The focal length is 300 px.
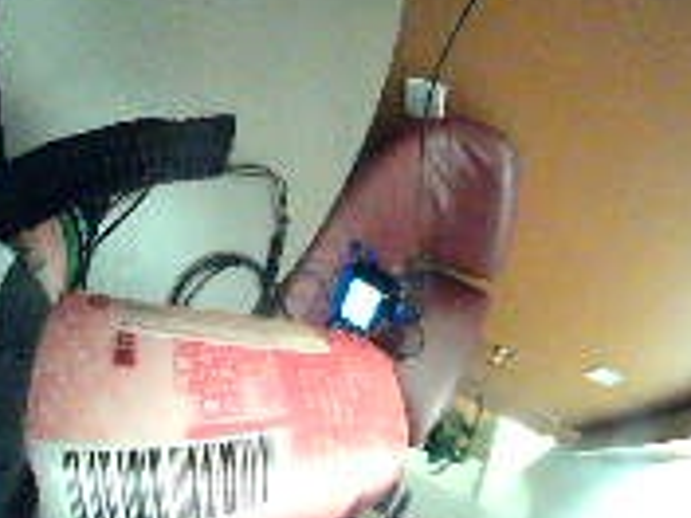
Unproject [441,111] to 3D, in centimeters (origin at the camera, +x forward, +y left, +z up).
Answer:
(65.7, -21.8, 36.3)

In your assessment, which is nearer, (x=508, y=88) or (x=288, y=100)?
(x=288, y=100)

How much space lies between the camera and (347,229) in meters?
0.55

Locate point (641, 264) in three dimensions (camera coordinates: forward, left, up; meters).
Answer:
(0.560, -0.803, 0.011)

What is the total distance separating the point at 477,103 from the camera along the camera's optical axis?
621 mm

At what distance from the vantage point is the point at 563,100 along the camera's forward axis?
480 mm

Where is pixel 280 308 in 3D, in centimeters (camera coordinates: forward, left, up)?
(48.2, 10.7, -7.8)

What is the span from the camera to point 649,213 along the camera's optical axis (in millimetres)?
474

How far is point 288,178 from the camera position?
0.42 m

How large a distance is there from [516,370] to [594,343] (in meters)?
0.59

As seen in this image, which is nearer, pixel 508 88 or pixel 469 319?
pixel 508 88

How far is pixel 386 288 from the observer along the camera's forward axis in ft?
1.91

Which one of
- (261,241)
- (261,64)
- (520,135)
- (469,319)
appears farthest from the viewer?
(469,319)

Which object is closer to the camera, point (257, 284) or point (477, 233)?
point (257, 284)

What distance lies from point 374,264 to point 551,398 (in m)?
1.58

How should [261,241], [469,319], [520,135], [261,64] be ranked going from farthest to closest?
[469,319] > [520,135] > [261,241] > [261,64]

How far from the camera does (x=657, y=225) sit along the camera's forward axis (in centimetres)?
47.2

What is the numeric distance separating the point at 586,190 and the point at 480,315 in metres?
0.63

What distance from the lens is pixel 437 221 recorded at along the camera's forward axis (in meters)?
0.85

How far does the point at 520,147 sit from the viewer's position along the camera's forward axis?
2.037 feet

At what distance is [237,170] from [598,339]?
125.1cm

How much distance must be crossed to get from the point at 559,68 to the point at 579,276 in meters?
0.62

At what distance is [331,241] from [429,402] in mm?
792
